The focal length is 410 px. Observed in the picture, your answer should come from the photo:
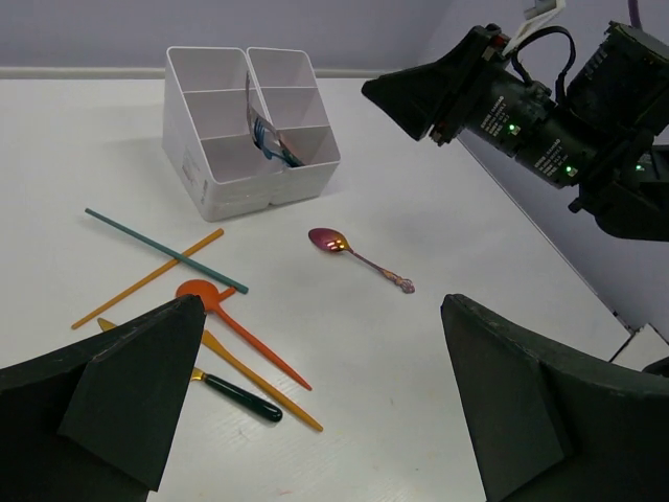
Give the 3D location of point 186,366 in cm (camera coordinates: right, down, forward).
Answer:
(-5.0, 3.6, 13.5)

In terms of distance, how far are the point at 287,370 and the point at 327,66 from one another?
2.119 feet

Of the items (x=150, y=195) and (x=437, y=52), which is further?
(x=437, y=52)

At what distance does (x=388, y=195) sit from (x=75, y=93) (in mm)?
455

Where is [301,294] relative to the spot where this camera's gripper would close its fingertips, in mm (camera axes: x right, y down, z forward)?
(-37, 28, 336)

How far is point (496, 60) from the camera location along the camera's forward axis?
0.314m

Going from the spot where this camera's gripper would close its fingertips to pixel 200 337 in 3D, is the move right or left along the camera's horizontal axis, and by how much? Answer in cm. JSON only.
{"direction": "left", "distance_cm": 4.4}

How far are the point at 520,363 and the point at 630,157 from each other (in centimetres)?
30.1

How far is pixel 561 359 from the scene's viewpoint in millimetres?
85

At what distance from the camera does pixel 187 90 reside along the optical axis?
48.3 cm

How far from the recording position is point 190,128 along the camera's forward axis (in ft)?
1.435

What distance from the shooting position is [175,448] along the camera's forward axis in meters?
0.346

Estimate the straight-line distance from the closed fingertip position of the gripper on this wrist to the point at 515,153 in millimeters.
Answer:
272

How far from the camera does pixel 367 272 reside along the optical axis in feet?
1.793

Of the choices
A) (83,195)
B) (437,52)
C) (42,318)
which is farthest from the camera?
(437,52)

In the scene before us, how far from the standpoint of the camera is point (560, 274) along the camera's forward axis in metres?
0.726

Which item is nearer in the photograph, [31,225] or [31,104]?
[31,225]

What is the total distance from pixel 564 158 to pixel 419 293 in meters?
0.277

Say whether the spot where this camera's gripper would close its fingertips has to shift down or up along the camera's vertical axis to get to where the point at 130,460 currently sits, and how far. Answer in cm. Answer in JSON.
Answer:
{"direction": "down", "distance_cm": 3.3}

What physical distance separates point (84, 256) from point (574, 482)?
17.70 inches

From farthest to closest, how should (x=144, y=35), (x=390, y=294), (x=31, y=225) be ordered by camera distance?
(x=144, y=35) > (x=390, y=294) > (x=31, y=225)

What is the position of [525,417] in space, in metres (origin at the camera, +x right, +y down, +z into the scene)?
(0.041, 0.035, 0.088)

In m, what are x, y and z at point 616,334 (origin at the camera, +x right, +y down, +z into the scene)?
(0.475, 0.131, 0.690)

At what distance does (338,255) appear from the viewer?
543 mm

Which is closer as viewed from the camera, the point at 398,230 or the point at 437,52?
the point at 398,230

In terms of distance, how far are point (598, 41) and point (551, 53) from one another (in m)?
0.077

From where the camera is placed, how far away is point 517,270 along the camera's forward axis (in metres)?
0.683
